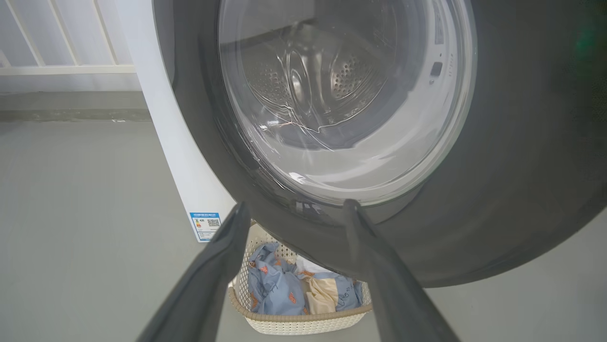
Measured from the camera, the closer of the basket at pixel (303, 326) and the surface at (105, 96) is the basket at pixel (303, 326).
The range from the camera to the blue clothes at pixel (273, 290) is 45 centimeters.
In camera coordinates, the surface at (57, 268) has a depth of 54 centimeters.
Of the pair the surface at (160, 231) and the surface at (460, 304), the one farther out is the surface at (160, 231).
The surface at (47, 252) appears at a camera distance of 57 centimeters.
